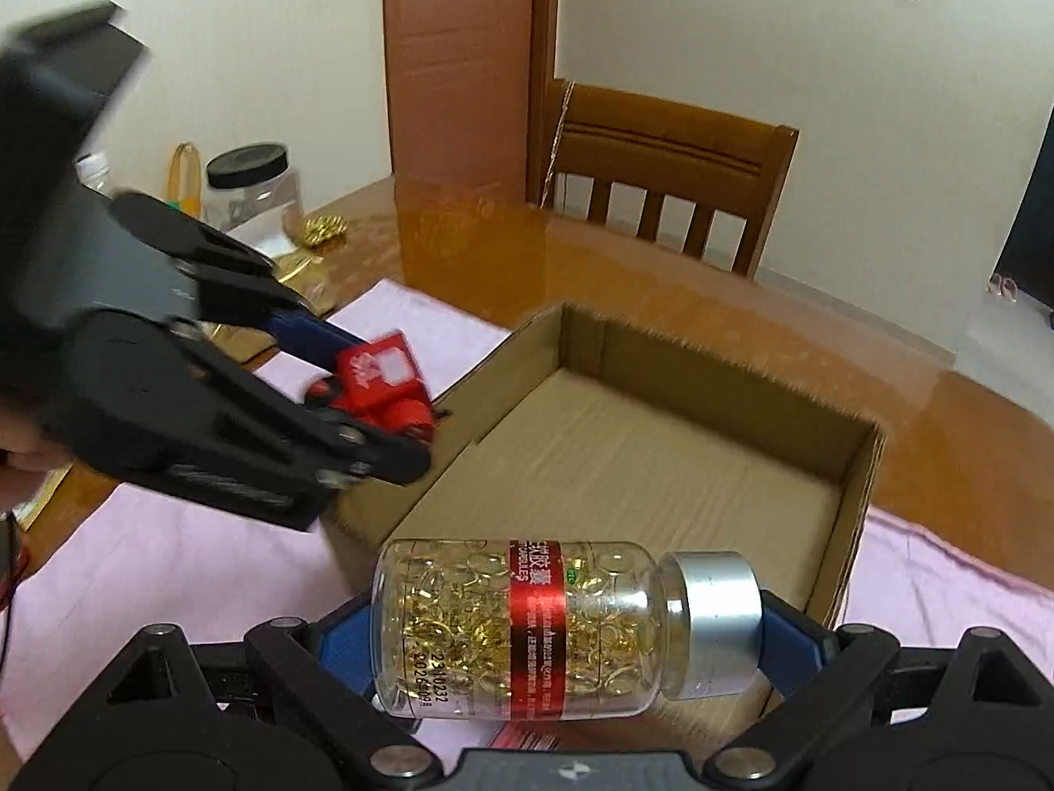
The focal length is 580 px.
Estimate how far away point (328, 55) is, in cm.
111.2
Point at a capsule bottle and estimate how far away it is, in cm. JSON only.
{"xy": [540, 630], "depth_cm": 11.0}
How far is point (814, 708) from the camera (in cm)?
6.6
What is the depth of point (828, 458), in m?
0.39
